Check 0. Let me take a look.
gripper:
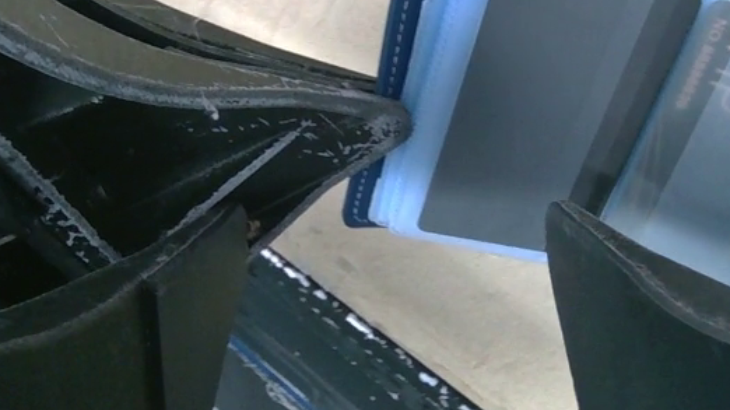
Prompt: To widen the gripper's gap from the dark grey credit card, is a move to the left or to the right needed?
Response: left

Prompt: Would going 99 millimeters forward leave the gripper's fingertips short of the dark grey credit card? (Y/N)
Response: N.

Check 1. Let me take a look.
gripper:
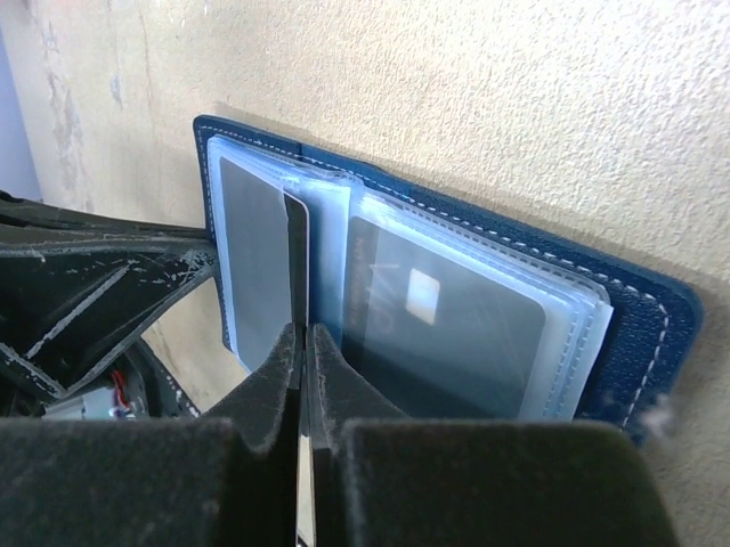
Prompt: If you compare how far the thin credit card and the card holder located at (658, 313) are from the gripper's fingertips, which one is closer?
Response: thin credit card

